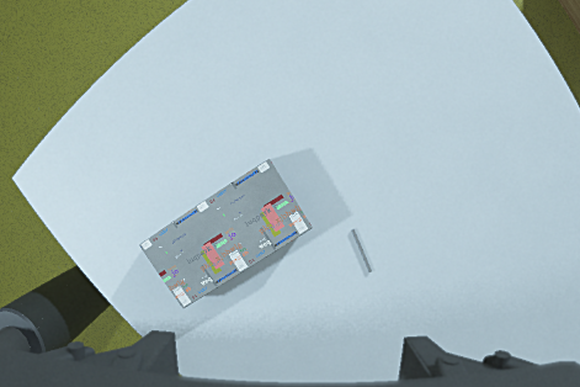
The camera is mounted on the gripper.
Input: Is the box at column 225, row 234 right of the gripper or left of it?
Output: Left.
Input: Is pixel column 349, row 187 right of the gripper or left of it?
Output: Right.
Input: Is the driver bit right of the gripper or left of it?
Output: Right.
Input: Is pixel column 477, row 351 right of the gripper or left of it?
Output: Right.
